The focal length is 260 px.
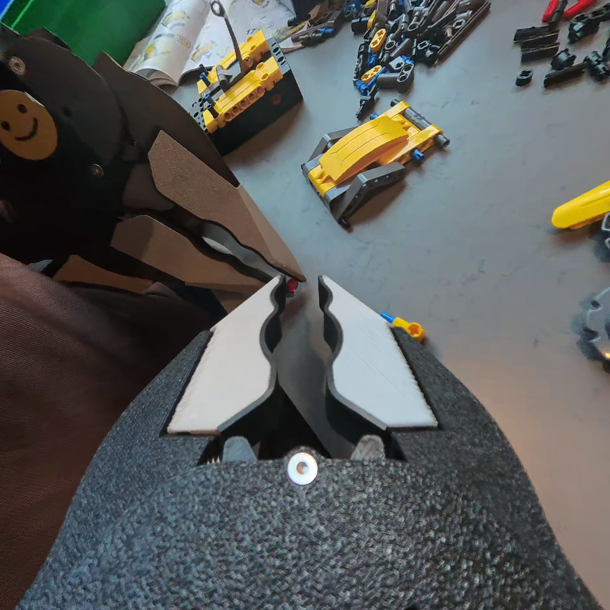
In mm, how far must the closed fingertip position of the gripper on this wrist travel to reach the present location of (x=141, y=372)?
146

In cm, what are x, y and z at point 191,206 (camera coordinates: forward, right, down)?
(13.1, -5.8, -5.0)

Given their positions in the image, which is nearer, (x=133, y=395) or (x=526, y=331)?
(x=526, y=331)

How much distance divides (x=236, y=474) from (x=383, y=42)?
283mm

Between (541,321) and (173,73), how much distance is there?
447 millimetres

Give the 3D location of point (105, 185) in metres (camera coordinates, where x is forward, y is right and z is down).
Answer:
(0.122, -0.095, -0.057)

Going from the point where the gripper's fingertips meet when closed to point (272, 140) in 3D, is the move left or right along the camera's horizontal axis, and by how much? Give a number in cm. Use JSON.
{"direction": "left", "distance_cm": 2.8}

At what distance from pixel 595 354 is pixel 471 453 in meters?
0.09

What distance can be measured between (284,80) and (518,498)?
27.3cm

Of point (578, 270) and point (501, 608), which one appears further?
point (578, 270)

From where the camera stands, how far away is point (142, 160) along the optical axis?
0.12m

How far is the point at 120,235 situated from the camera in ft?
0.43

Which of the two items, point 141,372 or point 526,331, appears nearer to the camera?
point 526,331

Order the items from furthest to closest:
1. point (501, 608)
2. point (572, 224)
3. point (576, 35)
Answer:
1. point (576, 35)
2. point (572, 224)
3. point (501, 608)

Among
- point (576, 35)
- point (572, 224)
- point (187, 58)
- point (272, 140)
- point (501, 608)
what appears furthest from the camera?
point (187, 58)

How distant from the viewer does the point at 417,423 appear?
2.53 inches

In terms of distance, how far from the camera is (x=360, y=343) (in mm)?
89

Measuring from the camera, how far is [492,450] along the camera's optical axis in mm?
59

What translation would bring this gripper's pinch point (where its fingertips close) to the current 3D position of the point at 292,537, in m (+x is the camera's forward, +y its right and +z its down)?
(-0.110, -0.002, 0.053)

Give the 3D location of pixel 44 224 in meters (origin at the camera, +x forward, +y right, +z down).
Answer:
(0.125, -0.127, -0.039)

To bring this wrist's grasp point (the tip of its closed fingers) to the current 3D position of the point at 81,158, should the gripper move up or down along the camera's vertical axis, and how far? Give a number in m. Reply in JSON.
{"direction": "up", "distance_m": 0.053}

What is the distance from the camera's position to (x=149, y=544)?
0.137 feet

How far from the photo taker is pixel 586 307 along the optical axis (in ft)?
0.36

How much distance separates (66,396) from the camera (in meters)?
0.16

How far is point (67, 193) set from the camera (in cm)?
12.0

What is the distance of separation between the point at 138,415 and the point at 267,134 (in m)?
0.24

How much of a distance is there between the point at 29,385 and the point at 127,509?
162mm
